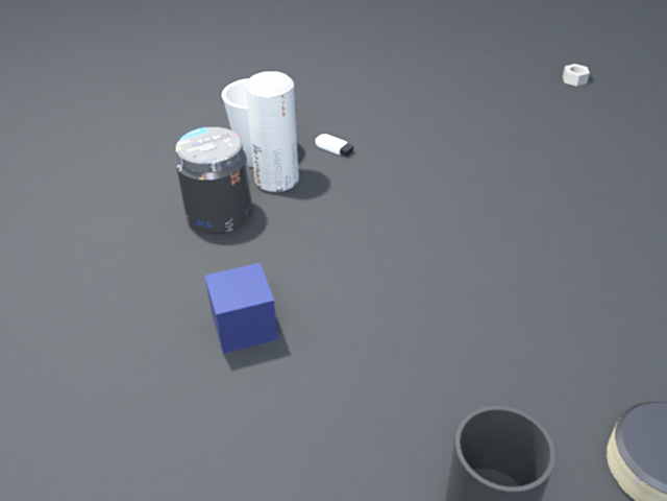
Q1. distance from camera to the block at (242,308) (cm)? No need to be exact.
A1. 62 centimetres

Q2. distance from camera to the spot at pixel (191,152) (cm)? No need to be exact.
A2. 73 centimetres

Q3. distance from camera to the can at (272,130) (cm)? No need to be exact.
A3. 78 centimetres

